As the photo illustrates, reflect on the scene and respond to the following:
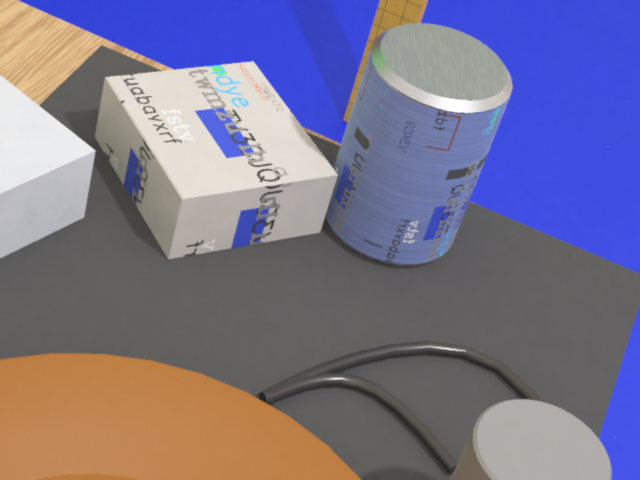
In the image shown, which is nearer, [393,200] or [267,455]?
[267,455]

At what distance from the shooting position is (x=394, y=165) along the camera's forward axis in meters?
0.730

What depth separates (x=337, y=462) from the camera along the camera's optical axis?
633 mm

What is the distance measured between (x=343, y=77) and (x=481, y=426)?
1.748 meters

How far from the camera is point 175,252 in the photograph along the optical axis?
0.734m

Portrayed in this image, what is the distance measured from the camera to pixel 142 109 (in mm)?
755

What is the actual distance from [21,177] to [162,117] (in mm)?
96

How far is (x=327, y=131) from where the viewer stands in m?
2.177

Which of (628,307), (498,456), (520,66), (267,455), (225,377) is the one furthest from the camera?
(520,66)

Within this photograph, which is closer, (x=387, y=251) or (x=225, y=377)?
(x=225, y=377)

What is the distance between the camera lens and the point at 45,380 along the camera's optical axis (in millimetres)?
633

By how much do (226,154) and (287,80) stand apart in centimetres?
152.4

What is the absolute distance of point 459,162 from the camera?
2.393ft

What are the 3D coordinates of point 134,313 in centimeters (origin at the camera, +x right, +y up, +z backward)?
(-8.9, -3.5, -70.2)

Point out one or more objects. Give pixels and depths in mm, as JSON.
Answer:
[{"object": "box", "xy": [213, 158], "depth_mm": 738}]

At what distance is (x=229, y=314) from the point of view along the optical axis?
717 millimetres

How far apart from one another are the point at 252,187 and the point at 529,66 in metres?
1.788

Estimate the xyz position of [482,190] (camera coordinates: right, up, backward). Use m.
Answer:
(0.241, 0.073, -2.158)
